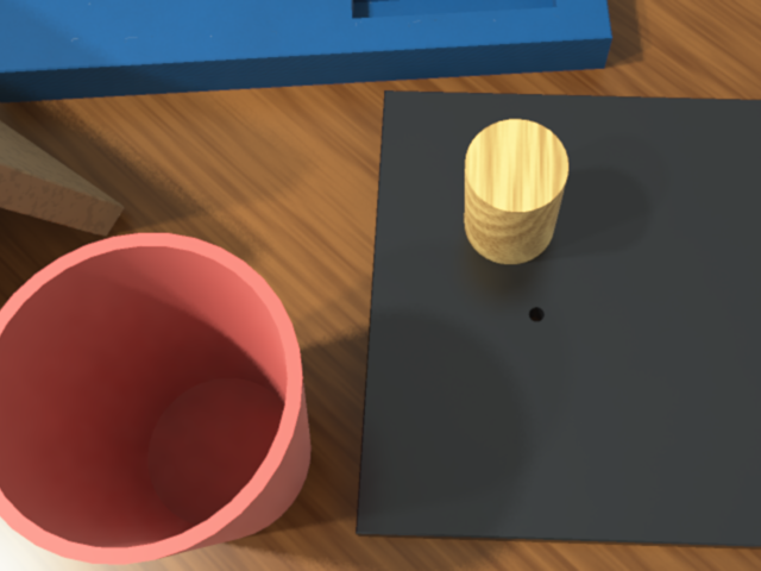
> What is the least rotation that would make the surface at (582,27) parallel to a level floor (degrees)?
0
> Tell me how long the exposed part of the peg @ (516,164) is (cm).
3.7
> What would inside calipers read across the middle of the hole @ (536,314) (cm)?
0.4
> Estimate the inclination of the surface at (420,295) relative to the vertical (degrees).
90
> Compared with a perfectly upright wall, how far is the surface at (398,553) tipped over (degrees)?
90
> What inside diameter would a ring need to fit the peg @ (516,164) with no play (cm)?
2.7
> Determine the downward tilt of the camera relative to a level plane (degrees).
70
